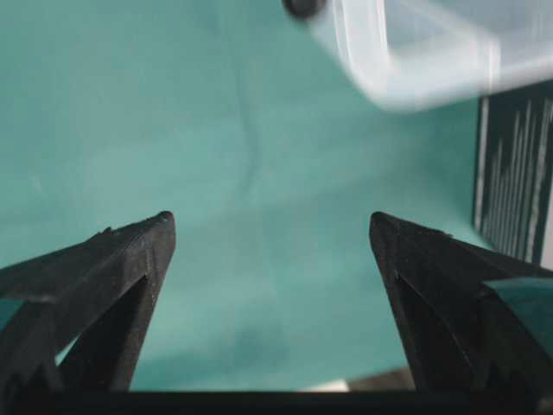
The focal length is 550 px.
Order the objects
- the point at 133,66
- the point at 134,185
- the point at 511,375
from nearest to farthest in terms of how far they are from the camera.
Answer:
the point at 511,375, the point at 133,66, the point at 134,185

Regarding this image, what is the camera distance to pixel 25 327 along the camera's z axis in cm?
9.1

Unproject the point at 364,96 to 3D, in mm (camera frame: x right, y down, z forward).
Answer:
(65, -72, 371)

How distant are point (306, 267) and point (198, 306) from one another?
9.1 cm

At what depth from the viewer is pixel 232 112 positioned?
359 millimetres

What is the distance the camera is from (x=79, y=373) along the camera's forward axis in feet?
0.406

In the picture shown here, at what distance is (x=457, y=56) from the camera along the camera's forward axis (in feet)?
0.638

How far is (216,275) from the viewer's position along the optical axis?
16.64 inches

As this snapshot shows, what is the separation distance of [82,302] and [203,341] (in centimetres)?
35.7

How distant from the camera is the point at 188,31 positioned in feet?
1.076

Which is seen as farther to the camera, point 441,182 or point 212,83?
point 441,182

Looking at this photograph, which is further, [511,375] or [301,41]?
[301,41]

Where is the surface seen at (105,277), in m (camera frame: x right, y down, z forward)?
(-0.036, 0.016, 0.121)

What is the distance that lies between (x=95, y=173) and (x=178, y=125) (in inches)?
2.50

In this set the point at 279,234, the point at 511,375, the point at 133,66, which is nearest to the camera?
the point at 511,375

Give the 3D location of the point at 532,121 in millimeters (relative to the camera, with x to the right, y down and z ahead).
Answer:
(159, -49, 330)

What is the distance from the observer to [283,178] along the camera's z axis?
1.284ft

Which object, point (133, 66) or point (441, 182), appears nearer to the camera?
point (133, 66)

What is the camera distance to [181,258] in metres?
0.408

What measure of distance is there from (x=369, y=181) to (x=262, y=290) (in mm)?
121

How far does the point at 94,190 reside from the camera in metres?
0.368

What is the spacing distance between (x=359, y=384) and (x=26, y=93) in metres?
0.380

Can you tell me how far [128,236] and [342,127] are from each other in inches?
10.37
